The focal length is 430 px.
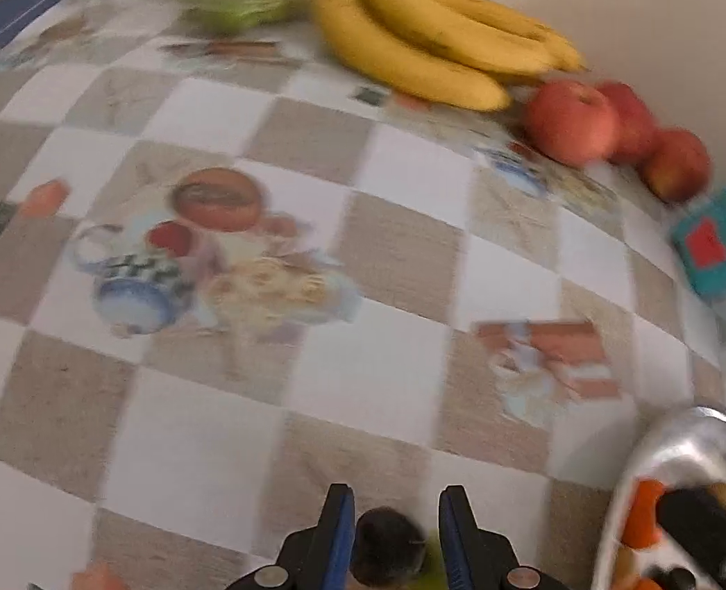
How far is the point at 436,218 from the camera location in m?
0.233

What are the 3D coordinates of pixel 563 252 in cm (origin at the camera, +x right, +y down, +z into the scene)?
(12.6, -3.2, 25.1)

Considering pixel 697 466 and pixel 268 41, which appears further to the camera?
pixel 268 41

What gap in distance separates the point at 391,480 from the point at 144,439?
0.344 feet

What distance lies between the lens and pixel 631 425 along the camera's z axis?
0.685 feet

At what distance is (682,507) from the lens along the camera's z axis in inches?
3.53

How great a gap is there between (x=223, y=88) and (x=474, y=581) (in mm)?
284

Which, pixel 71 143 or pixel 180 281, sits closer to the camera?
pixel 180 281

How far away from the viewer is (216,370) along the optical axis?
16.9cm

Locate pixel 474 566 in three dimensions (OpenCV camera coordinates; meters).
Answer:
(0.024, 0.057, 0.075)

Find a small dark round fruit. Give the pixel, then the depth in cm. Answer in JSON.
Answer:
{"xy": [384, 548], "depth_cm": 13.0}

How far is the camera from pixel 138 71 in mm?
238

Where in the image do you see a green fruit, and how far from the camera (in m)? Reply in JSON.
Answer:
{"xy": [429, 589], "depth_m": 0.138}

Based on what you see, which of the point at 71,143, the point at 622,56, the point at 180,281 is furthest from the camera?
the point at 622,56

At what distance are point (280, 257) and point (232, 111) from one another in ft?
0.364

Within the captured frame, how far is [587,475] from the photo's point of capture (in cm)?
18.8

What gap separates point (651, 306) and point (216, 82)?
333 mm

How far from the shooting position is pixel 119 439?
14.5 centimetres

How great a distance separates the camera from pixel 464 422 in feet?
0.605
